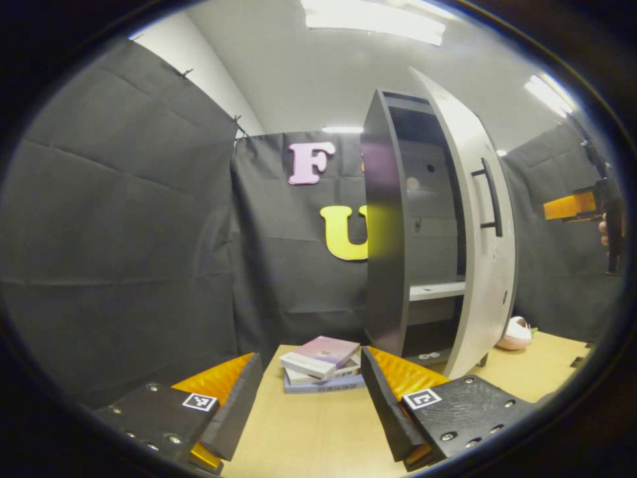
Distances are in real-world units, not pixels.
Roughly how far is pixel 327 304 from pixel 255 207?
2.272 ft

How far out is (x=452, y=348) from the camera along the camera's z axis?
447mm

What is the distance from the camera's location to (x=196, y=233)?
32.27 inches

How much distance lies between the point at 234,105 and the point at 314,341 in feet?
8.619

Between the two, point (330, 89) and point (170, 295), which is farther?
point (330, 89)

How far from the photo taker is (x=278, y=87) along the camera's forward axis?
6.489 ft

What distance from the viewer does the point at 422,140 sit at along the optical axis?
2.485ft

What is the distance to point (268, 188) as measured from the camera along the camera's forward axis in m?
1.169

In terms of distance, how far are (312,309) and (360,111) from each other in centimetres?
292.3

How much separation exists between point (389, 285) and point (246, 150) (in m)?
1.270

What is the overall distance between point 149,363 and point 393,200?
959 mm

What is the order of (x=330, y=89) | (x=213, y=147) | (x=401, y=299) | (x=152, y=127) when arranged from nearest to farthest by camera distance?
(x=401, y=299) < (x=152, y=127) < (x=213, y=147) < (x=330, y=89)

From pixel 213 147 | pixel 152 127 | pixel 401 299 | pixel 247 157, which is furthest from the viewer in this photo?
pixel 247 157

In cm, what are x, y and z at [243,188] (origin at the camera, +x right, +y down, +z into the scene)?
(-41.9, -32.9, 111.5)

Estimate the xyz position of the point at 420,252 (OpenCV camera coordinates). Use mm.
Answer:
(391, 58, 745)

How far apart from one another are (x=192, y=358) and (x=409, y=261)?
2.935 feet

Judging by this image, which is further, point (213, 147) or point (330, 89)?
point (330, 89)

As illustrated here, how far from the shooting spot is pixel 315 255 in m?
1.062

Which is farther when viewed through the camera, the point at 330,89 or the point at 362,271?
the point at 330,89

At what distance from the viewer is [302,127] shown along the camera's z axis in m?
2.910

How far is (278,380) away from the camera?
52.3cm

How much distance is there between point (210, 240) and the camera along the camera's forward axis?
900 millimetres

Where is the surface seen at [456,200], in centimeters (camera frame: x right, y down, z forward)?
(59.0, -18.4, 75.3)
